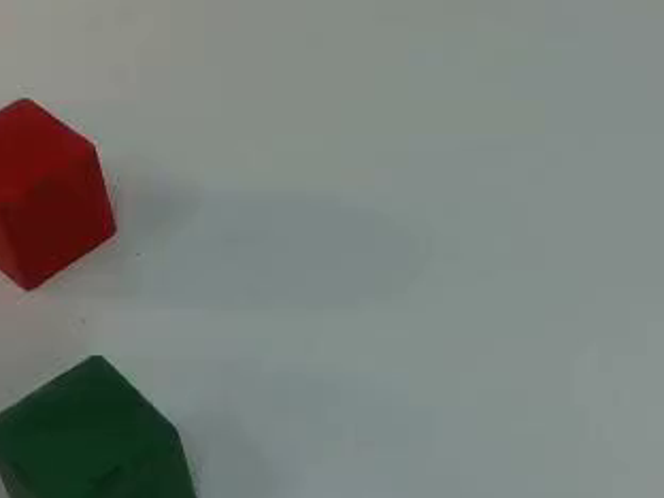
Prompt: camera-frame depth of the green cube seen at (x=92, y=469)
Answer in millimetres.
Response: roughly 417 mm

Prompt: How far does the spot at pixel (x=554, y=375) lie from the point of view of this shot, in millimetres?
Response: roughly 496 mm

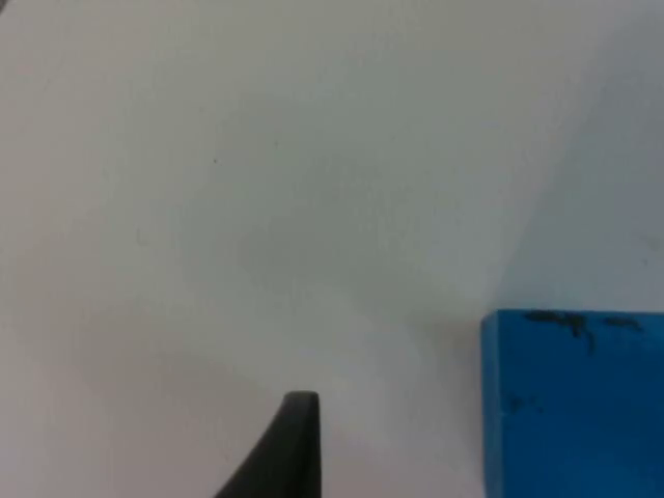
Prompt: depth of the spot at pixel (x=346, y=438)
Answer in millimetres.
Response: roughly 184 mm

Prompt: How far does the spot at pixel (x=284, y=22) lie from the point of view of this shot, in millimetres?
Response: roughly 209 mm

